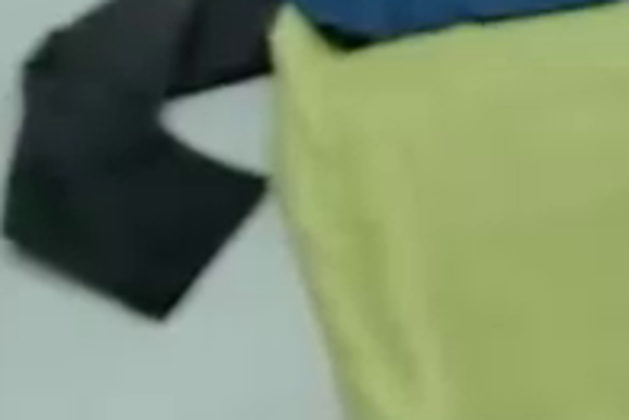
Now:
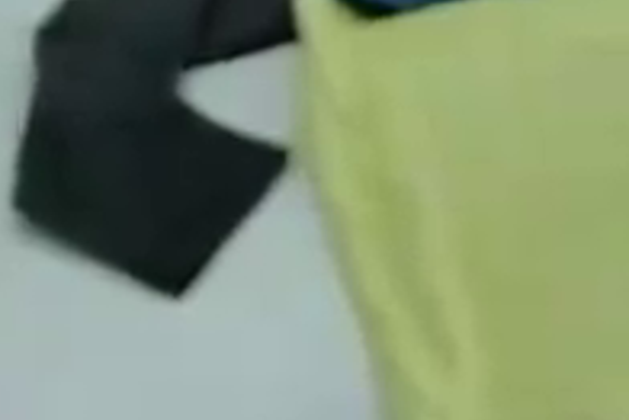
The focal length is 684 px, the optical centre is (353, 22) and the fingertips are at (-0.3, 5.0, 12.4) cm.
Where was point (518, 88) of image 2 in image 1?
[491, 118]
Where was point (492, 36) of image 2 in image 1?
[468, 67]
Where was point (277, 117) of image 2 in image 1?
[256, 146]
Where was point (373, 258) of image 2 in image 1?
[343, 288]
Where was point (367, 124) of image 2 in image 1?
[340, 156]
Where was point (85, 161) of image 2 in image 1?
[70, 190]
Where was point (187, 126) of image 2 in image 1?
[169, 155]
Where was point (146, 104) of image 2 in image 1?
[128, 133]
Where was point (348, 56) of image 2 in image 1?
[322, 88]
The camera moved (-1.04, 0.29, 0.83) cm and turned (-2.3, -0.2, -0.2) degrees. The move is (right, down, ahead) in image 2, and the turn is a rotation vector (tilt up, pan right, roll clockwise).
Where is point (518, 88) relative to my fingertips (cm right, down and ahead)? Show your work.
Match in image 1: (491, 118)
Lens distortion: small
Without the rotation = (491, 118) rotated by (2.3, 0.2, 0.2) degrees = (493, 91)
Parallax in x = 493 - 518 = -25 px
Pixels from centre = 493 - 353 = 140 px
Depth = (focal length * move right - pixels from centre * move ahead) / parallax = (684 * (-1.04) - 140 * 0.83) / (-25) = (-711.36 - 116.2) / (-25) = -827.56 / (-25) = 33.1 cm
Right of the camera ≈ 8.2 cm
Down from the camera ≈ 3.3 cm
Offset = (right, down, depth) - fingertips = (8.2, 3.3, 33.1) - (-0.3, 5.0, 12.4) = (8.5, -1.7, 20.7) cm
Between the fingers? no
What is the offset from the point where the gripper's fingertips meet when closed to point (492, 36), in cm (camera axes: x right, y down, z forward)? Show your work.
Match in image 1: (468, 67)
Lens distortion: small
Without the rotation = (468, 67) rotated by (2.3, 0.2, 0.2) degrees = (470, 40)
Parallax in x = 470 - 492 = -22 px
Pixels from centre = 470 - 353 = 117 px
Depth = (focal length * move right - pixels from centre * move ahead) / parallax = (684 * (-1.04) - 117 * 0.83) / (-22) = (-711.36 - 97.11) / (-22) = -808.47 / (-22) = 36.7 cm
Right of the camera ≈ 7.6 cm
Down from the camera ≈ 0.8 cm
Offset = (right, down, depth) - fingertips = (7.6, 0.8, 36.7) - (-0.3, 5.0, 12.4) = (7.9, -4.2, 24.3) cm
Between the fingers? no
